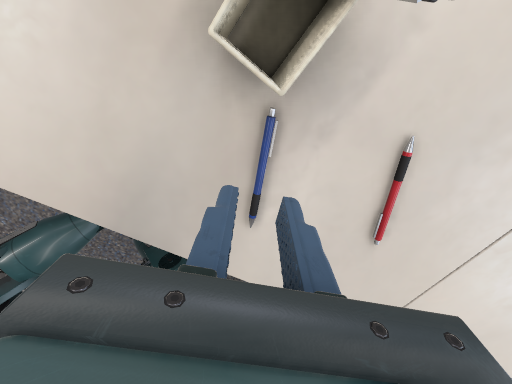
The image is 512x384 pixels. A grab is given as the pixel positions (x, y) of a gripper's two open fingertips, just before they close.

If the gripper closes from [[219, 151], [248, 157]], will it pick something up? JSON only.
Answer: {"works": false, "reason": "misses"}

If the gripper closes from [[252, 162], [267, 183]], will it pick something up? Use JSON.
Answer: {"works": false, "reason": "slips"}

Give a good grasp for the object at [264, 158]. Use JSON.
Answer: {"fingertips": [[245, 171], [274, 175]]}

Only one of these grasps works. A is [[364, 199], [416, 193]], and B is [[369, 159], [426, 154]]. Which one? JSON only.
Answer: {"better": "A", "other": "off_balance"}

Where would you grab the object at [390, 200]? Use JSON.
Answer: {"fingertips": [[377, 195], [403, 195]]}

